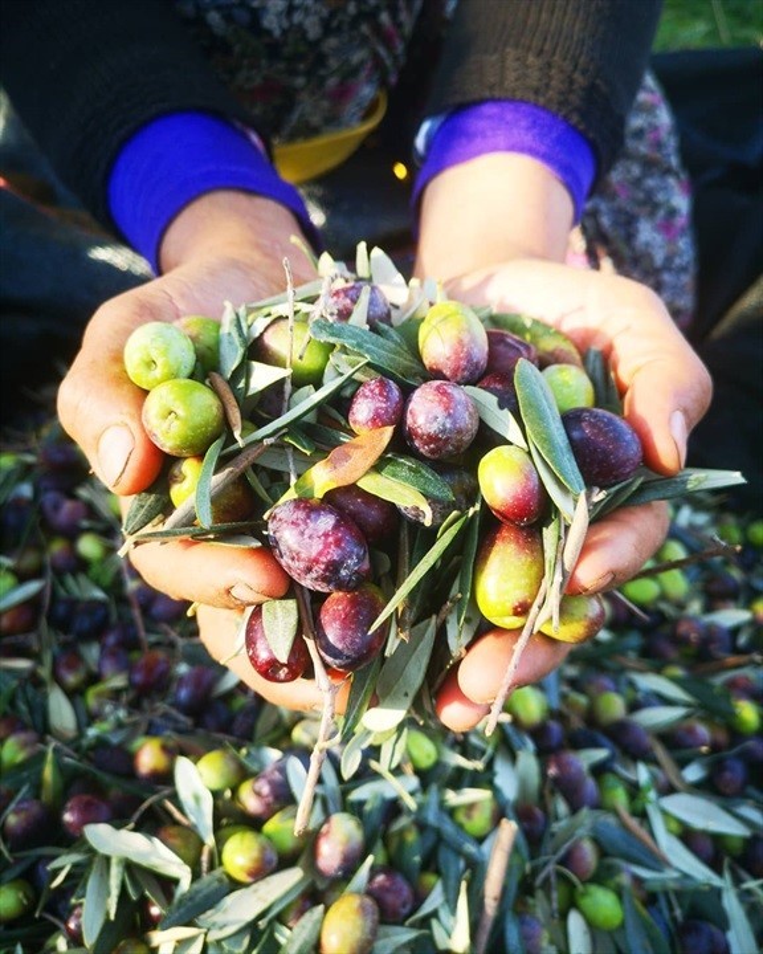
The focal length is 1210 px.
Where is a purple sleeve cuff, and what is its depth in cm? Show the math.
Pixel: (188, 176)
Endpoints: (109, 187), (270, 163)
Apparent size = √((270 - 109)² + (187 - 163)²) = 163 px
Real size ≈ 6.4 cm
Depth = focal length · real size / apparent size = 1210 · 6.4 / 163 = 47.5 cm
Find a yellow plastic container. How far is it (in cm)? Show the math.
Pixel: (325, 147)
Endpoints: (280, 172), (386, 110)
Apparent size = √((386 - 280)² + (172 - 110)²) = 123 px
Real size ≈ 5.8 cm
Depth = focal length · real size / apparent size = 1210 · 5.8 / 123 = 57.1 cm
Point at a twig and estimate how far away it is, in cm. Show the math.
Pixel: (323, 724)
Endpoints: (302, 588), (302, 832)
Apparent size = 832 - 588 = 244 px
Real size ≈ 6.3 cm
Depth = focal length · real size / apparent size = 1210 · 6.3 / 244 = 31.2 cm
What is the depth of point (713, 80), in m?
0.690
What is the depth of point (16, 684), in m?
0.420
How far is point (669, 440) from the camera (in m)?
0.356
